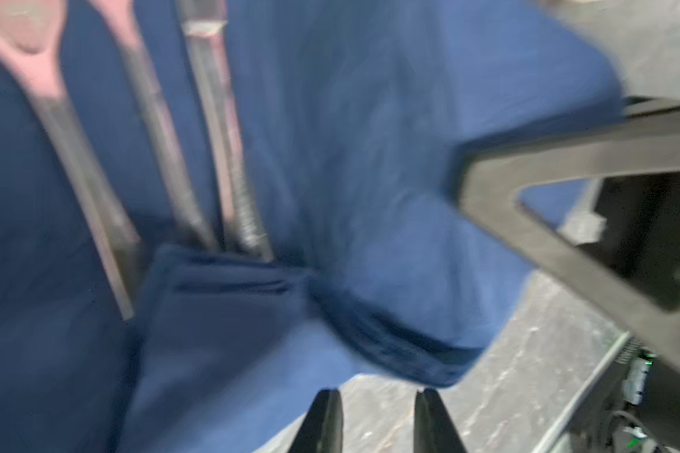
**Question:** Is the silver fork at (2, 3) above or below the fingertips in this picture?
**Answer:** Above

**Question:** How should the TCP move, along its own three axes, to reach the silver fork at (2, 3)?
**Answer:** Left 8.3 centimeters, then up 8.3 centimeters, then forward 3.6 centimeters

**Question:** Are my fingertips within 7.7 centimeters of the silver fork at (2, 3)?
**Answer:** No

